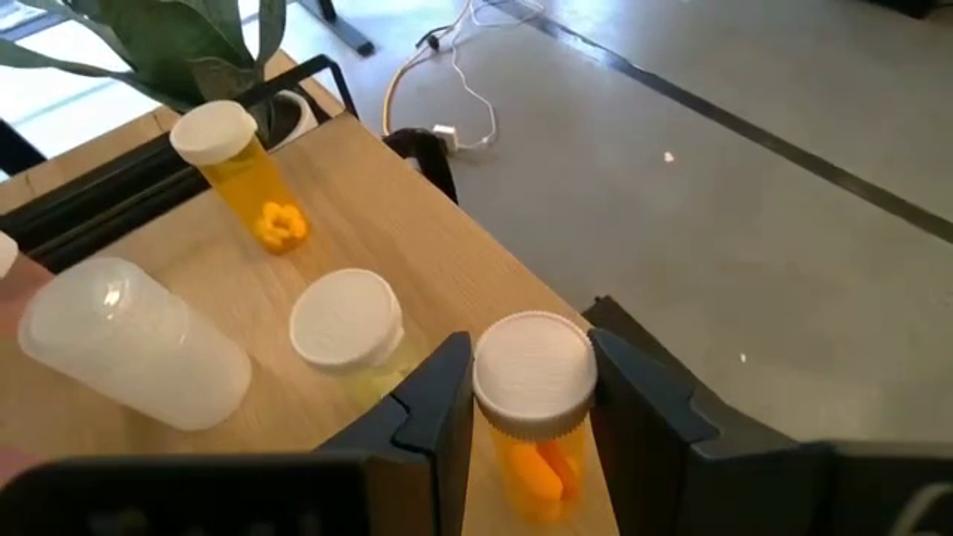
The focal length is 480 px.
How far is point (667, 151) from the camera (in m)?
1.633
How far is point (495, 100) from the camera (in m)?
1.898
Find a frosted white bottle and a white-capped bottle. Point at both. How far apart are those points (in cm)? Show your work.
Frosted white bottle: pixel (128, 350), depth ~ 12.9 cm
White-capped bottle: pixel (346, 322), depth ~ 11.4 cm
Difference across the image ~ 6.4 cm
Depth difference = 12.9 - 11.4 = 1.5 cm
Total distance = sqrt(difference across the image**2 + depth difference**2) = sqrt(6.4**2 + 1.5**2) = 6.6 cm
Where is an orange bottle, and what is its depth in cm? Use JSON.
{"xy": [532, 417], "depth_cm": 8.6}
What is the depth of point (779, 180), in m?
1.498
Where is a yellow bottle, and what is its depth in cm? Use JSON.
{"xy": [244, 170], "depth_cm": 17.6}
